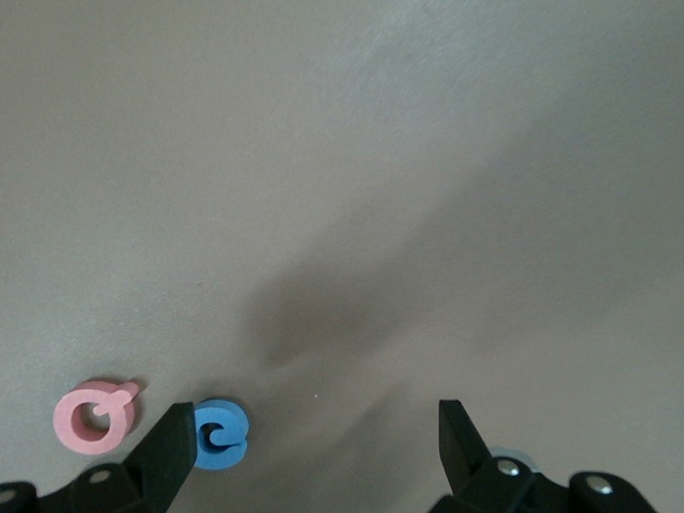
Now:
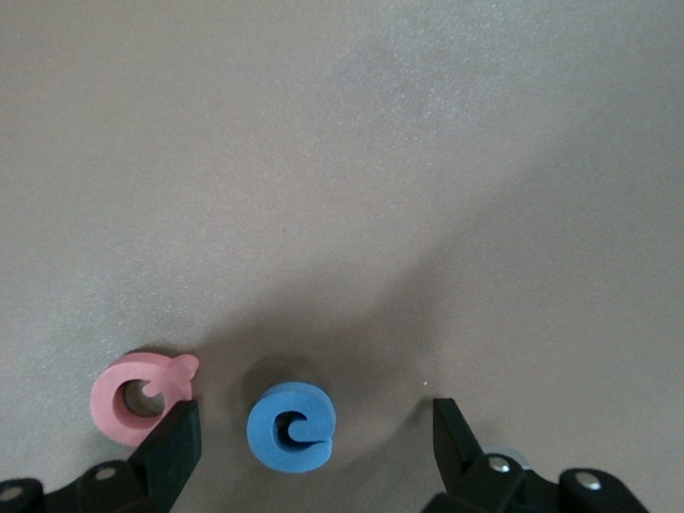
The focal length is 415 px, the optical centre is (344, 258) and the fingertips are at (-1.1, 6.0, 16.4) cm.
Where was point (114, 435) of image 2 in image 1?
[74, 447]
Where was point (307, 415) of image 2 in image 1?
[223, 425]
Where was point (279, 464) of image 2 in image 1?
[204, 463]
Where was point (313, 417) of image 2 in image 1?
[228, 426]
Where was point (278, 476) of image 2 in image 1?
[206, 473]
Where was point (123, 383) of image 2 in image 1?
[78, 405]
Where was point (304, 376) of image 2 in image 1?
[224, 394]
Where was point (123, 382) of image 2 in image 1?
[78, 404]
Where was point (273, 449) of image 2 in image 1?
[199, 452]
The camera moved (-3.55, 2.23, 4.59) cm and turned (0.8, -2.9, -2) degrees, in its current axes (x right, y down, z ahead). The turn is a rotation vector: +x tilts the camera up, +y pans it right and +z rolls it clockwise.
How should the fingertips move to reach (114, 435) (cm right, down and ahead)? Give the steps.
In image 1: (74, 447)
Lens distortion: small, but the point shifts too little to triangulate reliably
Estimated depth: about 14.6 cm
Right of the camera = (x - centre x) * depth / focal length = (114 - 344) * 14.6 / 415 = -8.1 cm
Down from the camera = (y - centre y) * depth / focal length = (435 - 258) * 14.6 / 415 = 6.2 cm
From the fingertips = (right, down, depth) - fingertips = (-8.1, 6.2, 14.6) - (-1.1, 6.0, 16.4) = (-7.0, 0.2, -1.8) cm
Is that point where the fingertips would close? no
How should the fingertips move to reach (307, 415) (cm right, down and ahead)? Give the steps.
In image 1: (223, 425)
Lens distortion: small
Without the rotation = (223, 425) rotated by (-0.8, 2.9, 2) degrees = (239, 425)
Parallax in x = 239 - 307 = -68 px
Pixels from centre = 239 - 344 = -105 px
Depth = (focal length * move right - pixels from centre * move ahead) / parallax = (415 * (-3.55) - (-105) * 4.59) / (-68) = (-1473.25 - (-481.95)) / (-68) = -991.3 / (-68) = 14.6 cm
Right of the camera = (x - centre x) * depth / focal length = (307 - 344) * 14.6 / 415 = -1.3 cm
Down from the camera = (y - centre y) * depth / focal length = (415 - 258) * 14.6 / 415 = 5.5 cm
From the fingertips = (right, down, depth) - fingertips = (-1.3, 5.5, 14.6) - (-1.1, 6.0, 16.4) = (-0.2, -0.5, -1.8) cm
Is that point where the fingertips would close? yes
